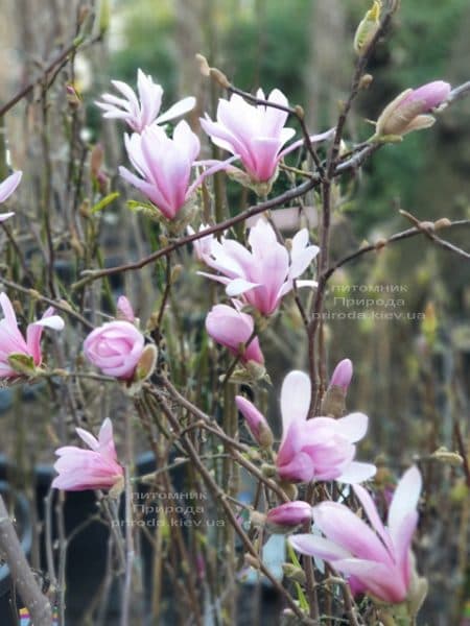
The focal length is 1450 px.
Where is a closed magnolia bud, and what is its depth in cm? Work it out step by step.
Location: (412, 110)
Edges: (376, 134), (449, 85)
Span in pixels = sqrt((449 - 376)**2 + (134 - 85)**2) = 88 px
Physical span ~ 6.7 cm
Depth = focal length * physical span / span in pixels = 1450 * 6.7 / 88 = 110.4 cm
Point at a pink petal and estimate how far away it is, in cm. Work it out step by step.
Location: (350, 532)
Edges: (314, 506), (392, 564)
Span in pixels = sqrt((392 - 314)**2 + (564 - 506)**2) = 97 px
Physical span ~ 6.6 cm
Depth = focal length * physical span / span in pixels = 1450 * 6.6 / 97 = 98.7 cm
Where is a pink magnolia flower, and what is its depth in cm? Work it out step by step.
Location: (367, 543)
Edges: (302, 553), (417, 516)
Span in pixels = sqrt((417 - 302)**2 + (553 - 516)**2) = 121 px
Physical span ~ 8.2 cm
Depth = focal length * physical span / span in pixels = 1450 * 8.2 / 121 = 98.3 cm
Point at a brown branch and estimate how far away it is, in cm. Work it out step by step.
Location: (197, 236)
Edges: (74, 288), (319, 179)
Span in pixels = sqrt((319 - 74)**2 + (288 - 179)**2) = 268 px
Physical span ~ 20.2 cm
Depth = focal length * physical span / span in pixels = 1450 * 20.2 / 268 = 109.3 cm
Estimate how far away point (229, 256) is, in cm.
110.3
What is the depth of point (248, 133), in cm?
113.8
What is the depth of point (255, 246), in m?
1.11
